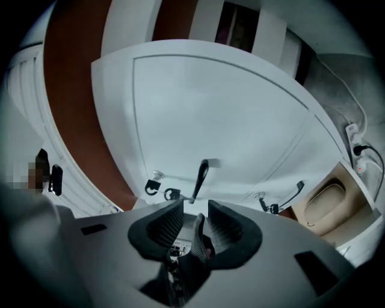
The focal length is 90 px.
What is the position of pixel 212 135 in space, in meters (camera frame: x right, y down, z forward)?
(0.018, -0.019, 0.086)

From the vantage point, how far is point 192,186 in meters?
0.146

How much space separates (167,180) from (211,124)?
114 millimetres

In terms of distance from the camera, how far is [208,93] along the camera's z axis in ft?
0.211

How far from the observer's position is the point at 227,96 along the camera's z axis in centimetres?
6.3

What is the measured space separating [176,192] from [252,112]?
14.0cm

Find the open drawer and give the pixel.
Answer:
(327,204)

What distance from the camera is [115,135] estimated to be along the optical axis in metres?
0.108

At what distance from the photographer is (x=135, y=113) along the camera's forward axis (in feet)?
0.276

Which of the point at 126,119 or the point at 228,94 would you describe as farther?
the point at 126,119

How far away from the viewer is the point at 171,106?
0.247ft

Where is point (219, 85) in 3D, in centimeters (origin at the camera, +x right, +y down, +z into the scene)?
(2.0, -5.3, 5.9)

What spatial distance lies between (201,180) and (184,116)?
74mm

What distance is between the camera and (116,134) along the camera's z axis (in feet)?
0.346

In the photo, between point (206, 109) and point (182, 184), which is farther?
point (182, 184)

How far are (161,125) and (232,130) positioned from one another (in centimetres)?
7.0

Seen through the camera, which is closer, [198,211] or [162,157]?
[162,157]

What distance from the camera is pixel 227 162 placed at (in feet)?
0.337
